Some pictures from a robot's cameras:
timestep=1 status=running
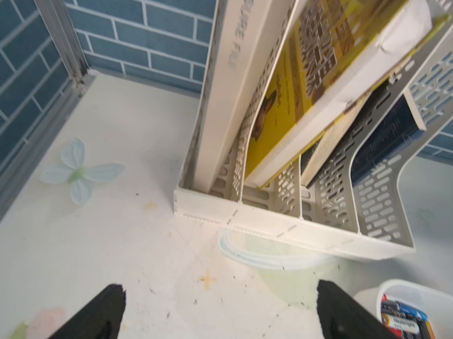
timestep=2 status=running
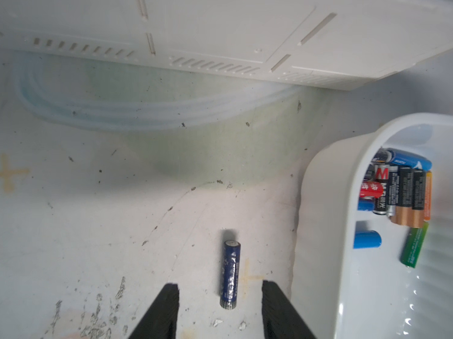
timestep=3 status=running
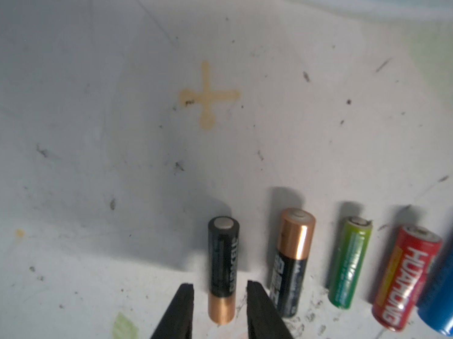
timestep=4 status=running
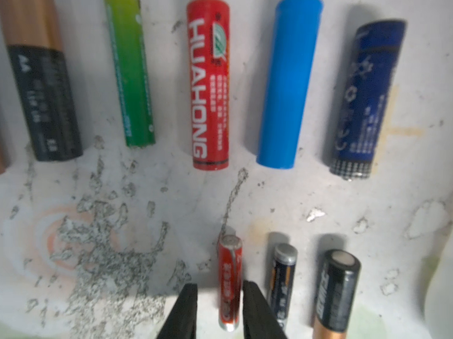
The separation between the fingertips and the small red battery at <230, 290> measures 0.8 centimeters.
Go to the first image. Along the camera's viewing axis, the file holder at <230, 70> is 12.6 centimeters out.
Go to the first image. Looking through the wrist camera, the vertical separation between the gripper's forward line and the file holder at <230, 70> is 8.2 centimeters up.
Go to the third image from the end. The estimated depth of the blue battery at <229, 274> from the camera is 15.6 centimeters.
